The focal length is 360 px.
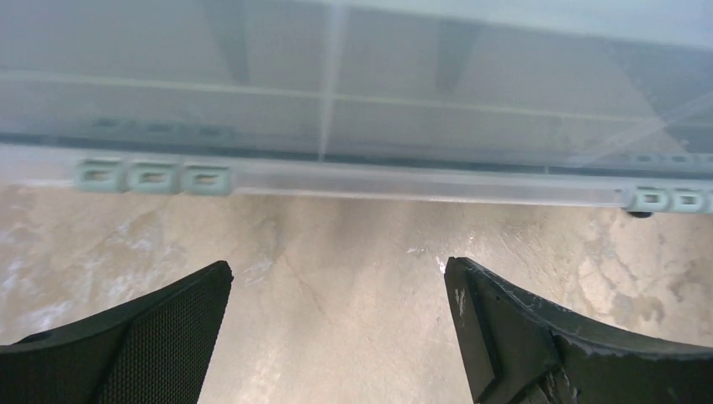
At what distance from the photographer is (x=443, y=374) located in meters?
0.26

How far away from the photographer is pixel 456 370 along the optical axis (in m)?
0.26

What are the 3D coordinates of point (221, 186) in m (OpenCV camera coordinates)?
(-0.055, -0.007, 0.141)

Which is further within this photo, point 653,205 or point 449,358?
point 449,358

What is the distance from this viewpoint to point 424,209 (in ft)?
0.90

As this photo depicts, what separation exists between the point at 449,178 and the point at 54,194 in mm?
254

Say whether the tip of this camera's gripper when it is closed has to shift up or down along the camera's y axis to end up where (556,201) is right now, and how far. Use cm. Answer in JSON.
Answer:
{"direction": "up", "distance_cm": 2.6}

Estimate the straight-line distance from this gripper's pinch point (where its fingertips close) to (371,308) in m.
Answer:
0.12

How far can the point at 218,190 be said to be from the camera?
0.464 feet

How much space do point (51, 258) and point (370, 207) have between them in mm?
212

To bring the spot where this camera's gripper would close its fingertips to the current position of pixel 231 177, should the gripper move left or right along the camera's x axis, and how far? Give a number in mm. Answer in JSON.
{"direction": "left", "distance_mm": 44}

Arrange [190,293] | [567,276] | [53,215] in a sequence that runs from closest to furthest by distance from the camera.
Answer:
[190,293] → [53,215] → [567,276]

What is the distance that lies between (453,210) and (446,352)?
103 mm

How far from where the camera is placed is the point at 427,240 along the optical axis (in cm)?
27.0

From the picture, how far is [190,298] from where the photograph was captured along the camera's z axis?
0.10 metres

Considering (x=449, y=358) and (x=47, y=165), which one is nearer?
(x=47, y=165)

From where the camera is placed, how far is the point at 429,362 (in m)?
0.26

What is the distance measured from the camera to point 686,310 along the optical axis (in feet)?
0.97

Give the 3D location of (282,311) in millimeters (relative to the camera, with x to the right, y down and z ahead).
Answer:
(-55, 73, 247)

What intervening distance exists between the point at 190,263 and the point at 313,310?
89mm

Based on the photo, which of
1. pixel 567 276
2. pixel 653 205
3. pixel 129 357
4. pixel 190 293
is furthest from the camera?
pixel 567 276

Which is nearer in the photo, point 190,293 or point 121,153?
point 190,293

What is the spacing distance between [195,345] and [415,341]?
181 millimetres

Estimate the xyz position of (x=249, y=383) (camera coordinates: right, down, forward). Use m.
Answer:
(-0.075, 0.117, 0.237)

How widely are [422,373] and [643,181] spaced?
180 millimetres

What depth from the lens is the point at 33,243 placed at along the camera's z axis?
0.23 metres

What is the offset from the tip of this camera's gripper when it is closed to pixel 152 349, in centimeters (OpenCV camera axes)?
(-4.3, 1.1, -6.2)
